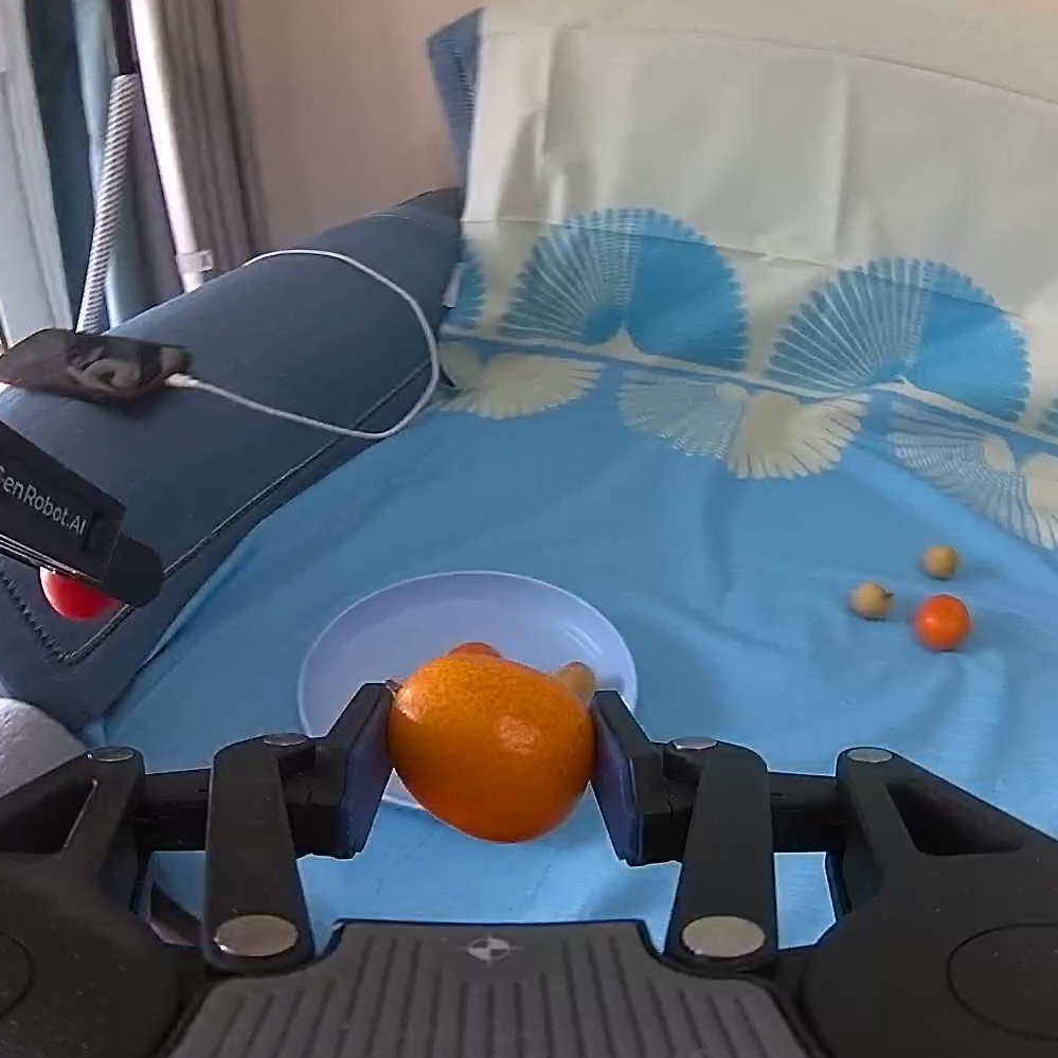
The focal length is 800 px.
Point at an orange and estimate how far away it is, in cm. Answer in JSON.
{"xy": [492, 743], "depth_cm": 11.6}
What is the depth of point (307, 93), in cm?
104.5
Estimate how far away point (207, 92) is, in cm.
99.6
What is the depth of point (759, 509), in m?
0.616
